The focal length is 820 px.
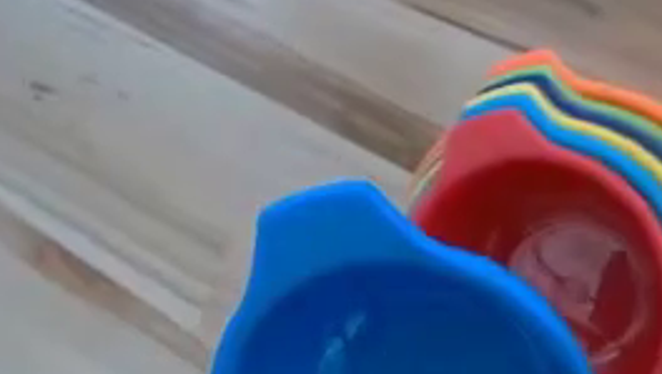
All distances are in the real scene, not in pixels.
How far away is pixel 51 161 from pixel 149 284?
65 millimetres

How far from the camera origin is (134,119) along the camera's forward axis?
12.47 inches

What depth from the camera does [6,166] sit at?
0.36 metres

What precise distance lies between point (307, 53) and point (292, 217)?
165 mm

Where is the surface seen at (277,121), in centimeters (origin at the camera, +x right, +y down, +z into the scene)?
(-1.6, -2.0, 27.9)

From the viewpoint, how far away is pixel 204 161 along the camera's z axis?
0.30 m

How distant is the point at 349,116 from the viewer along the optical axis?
262mm

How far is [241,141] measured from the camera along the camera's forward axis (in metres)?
0.29

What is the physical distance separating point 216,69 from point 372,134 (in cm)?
6.5

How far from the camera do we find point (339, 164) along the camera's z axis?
26.5 centimetres

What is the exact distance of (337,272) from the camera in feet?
0.37

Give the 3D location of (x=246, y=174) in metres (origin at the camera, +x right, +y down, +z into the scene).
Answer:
(-0.026, -0.003, 0.287)

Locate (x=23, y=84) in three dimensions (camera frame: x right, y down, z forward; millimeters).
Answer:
(-113, -37, 351)

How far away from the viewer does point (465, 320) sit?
4.58 inches

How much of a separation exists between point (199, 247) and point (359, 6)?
101mm

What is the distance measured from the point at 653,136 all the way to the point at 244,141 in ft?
0.53

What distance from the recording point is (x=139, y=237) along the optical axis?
12.46 inches
